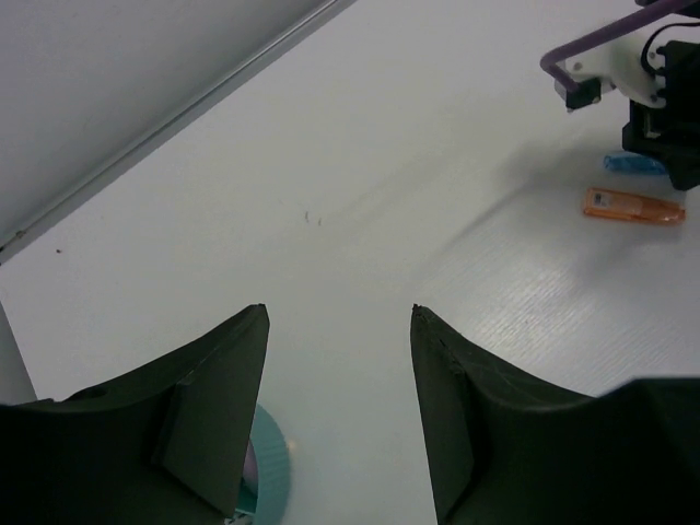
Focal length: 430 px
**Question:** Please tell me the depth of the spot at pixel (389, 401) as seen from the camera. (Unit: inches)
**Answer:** About 15.1 inches

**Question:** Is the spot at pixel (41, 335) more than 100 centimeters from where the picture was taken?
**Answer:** No

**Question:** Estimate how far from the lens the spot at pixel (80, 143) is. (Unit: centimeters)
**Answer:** About 54.6 centimeters

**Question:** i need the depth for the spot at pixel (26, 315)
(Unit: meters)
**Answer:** About 0.495 meters

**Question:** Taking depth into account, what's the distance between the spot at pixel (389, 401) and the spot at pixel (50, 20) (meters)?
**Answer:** About 0.510 meters

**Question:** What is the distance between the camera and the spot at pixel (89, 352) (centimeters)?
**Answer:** About 46.2 centimeters

